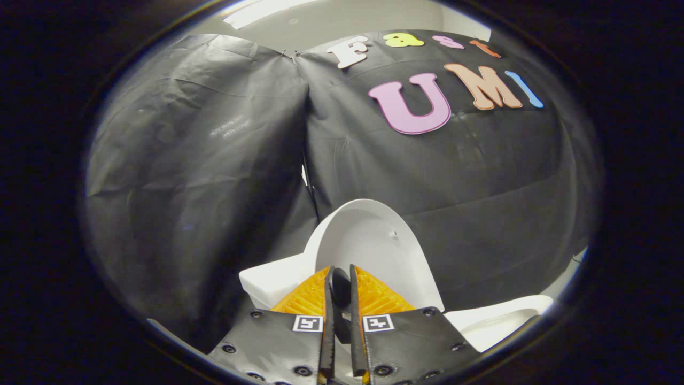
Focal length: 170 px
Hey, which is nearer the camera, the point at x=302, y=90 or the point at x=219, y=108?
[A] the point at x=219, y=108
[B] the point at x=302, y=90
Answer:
A
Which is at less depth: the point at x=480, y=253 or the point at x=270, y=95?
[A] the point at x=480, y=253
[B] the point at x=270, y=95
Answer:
A
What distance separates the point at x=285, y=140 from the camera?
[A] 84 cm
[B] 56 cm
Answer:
B
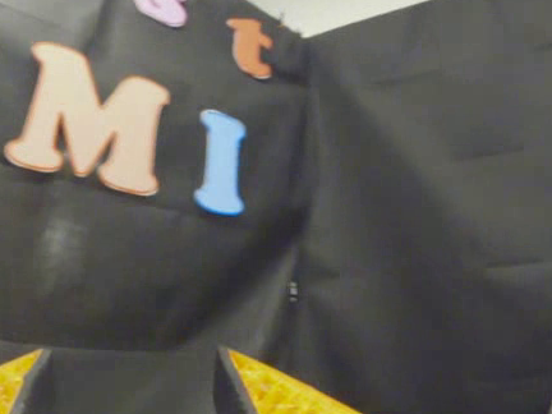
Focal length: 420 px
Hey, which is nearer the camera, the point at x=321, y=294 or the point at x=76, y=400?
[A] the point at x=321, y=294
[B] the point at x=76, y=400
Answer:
B
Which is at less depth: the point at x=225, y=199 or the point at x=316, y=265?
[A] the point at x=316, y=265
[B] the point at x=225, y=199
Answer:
B
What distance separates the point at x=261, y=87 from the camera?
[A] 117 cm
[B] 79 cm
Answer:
A
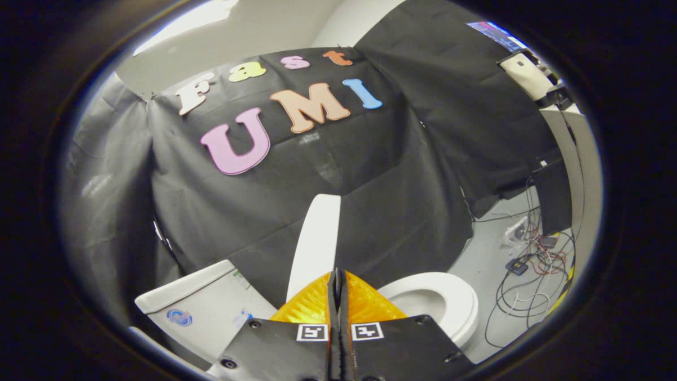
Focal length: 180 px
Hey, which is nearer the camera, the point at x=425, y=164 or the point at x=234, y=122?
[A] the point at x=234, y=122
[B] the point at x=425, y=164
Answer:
A
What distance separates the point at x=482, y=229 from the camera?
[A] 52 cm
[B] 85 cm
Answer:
B
